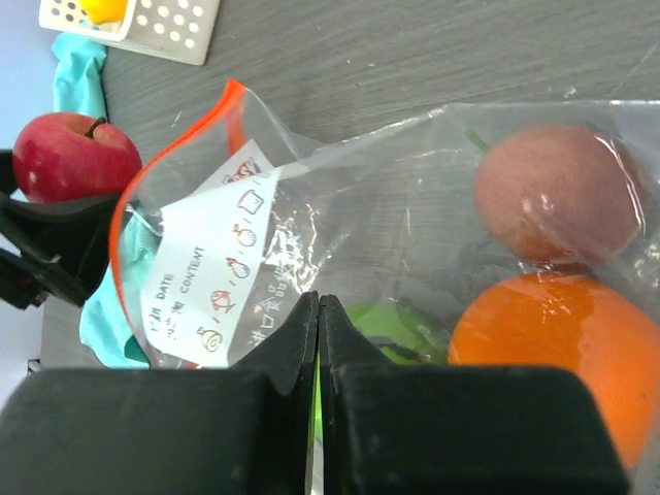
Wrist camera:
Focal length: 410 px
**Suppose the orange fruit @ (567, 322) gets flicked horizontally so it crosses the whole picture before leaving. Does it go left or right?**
left

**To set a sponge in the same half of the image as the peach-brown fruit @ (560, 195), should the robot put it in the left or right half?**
right

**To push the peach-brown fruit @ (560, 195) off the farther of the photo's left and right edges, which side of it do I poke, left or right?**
right

